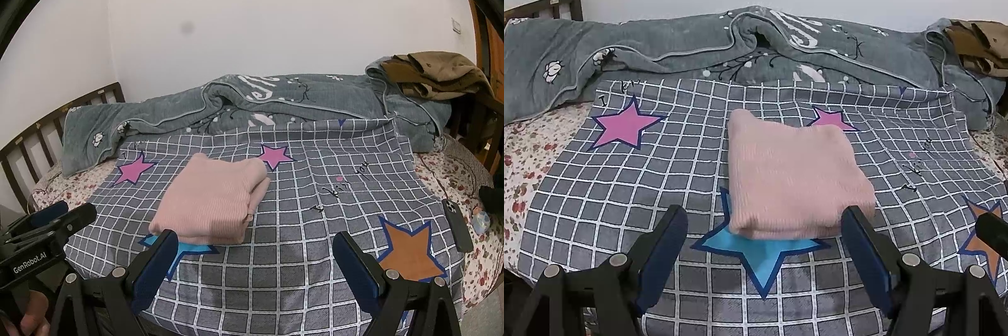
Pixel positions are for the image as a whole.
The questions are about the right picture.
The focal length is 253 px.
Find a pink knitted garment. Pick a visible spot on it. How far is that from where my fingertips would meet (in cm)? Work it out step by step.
Where the fingertips would meet: pixel (763, 208), depth ≈ 13.1 cm
Pink knitted garment: pixel (788, 175), depth ≈ 32.2 cm
Forward = object depth - fingertip depth = 32.2 - 13.1 = 19.1 cm
Right of the fingertips ≈ 3.1 cm
Down from the fingertips ≈ 0.8 cm
Total distance = sqrt(forward^2 + right^2 + down^2) = sqrt(19.1^2 + 3.1^2 + 0.8^2) = 19.4 cm
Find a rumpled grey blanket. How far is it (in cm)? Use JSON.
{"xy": [727, 51], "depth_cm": 62.3}
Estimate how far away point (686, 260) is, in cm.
27.8
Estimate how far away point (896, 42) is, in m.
0.75
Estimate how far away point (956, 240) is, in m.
0.30
